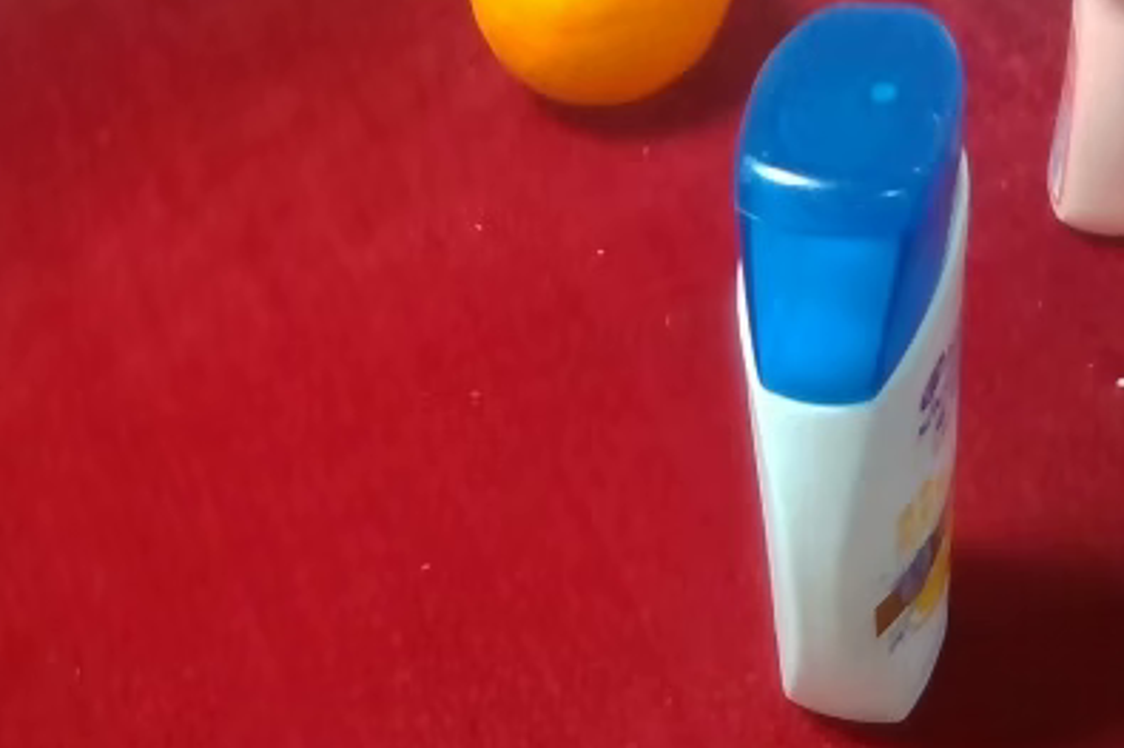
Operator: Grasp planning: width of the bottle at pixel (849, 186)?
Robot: 1.4 in.
